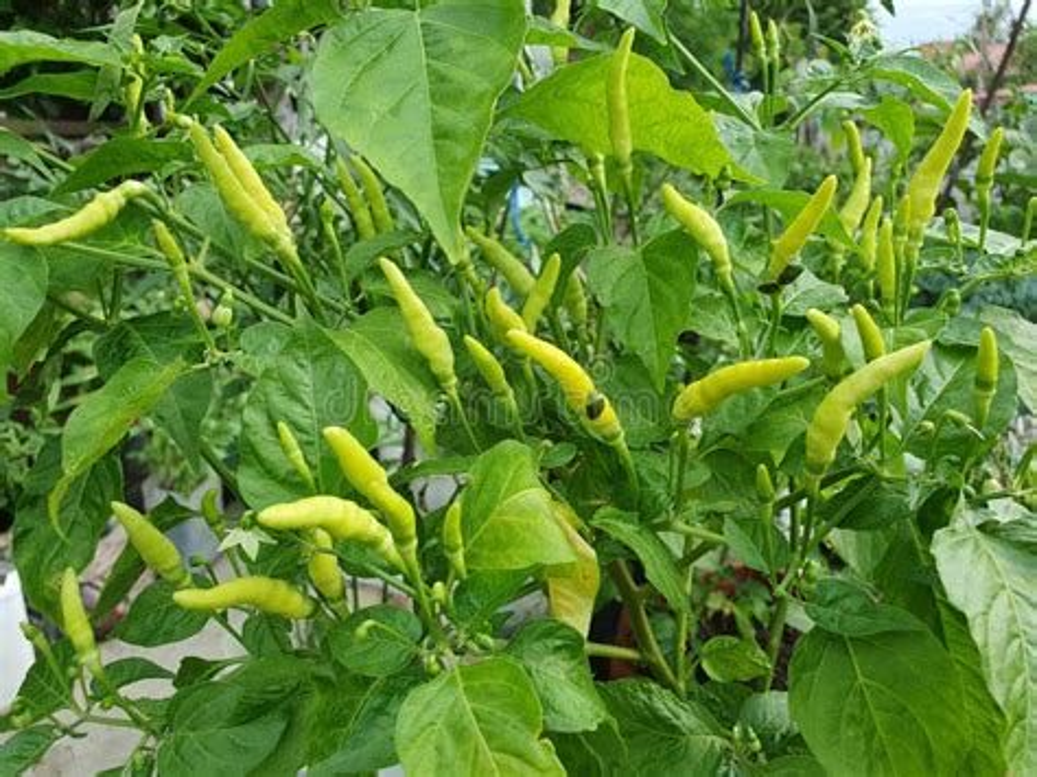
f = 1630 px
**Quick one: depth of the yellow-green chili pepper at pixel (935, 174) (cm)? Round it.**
Looks like 49 centimeters.

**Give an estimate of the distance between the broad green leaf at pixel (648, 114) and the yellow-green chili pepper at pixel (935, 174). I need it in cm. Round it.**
roughly 9 centimeters

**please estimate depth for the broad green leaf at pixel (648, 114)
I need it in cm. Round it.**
Its depth is about 47 centimeters.

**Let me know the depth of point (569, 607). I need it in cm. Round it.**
It's roughly 50 centimeters from the lens.

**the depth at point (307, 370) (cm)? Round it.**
46 centimeters from the camera.

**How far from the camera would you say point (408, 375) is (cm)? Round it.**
46 centimeters from the camera.

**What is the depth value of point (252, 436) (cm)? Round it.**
It's roughly 46 centimeters from the lens.

